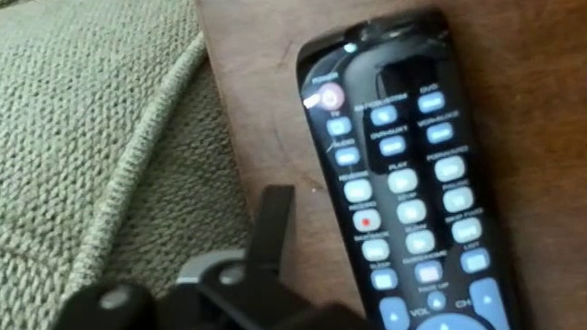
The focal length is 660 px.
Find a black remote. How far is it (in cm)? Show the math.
Pixel: (381, 91)
Edges: (335, 213), (485, 172)
Size in the image = sqrt((485 - 335)^2 + (213 - 172)^2) = 156 px
Physical size ≈ 5.0 cm
Depth = focal length * physical size / size in the image = 660 * 5.0 / 156 = 21.2 cm
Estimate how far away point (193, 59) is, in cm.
25.6
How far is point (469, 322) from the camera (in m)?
0.213
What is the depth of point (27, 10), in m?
0.285
